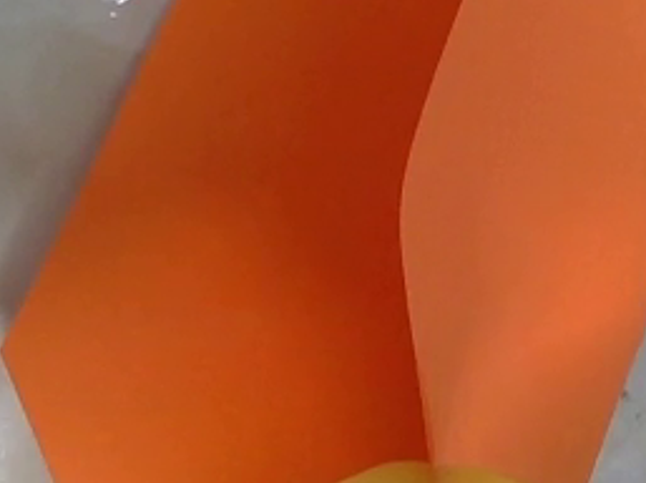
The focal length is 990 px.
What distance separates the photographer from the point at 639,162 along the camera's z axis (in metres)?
0.14

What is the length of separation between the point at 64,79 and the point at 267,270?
36 millimetres

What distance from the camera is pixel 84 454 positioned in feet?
0.45

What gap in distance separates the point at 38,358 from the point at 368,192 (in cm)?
4.7

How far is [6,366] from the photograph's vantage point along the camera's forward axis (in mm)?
129

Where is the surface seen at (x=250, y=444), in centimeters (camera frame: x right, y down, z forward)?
(-1.0, 2.8, 14.2)

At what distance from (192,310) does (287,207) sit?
0.060 feet

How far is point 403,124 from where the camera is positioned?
137 mm

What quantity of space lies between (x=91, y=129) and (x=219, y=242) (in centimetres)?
2.2

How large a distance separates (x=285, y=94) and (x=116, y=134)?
0.02 metres

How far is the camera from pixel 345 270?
0.14 m

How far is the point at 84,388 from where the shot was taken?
13.3cm

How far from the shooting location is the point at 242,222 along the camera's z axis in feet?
0.43

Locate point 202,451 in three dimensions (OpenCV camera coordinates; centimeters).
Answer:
(-1.6, 2.8, 14.1)

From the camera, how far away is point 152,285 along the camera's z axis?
0.13 meters

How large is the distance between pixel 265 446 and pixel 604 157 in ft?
0.20

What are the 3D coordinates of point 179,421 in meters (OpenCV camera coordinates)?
(-0.019, 0.024, 0.138)

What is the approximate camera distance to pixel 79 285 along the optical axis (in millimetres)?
128
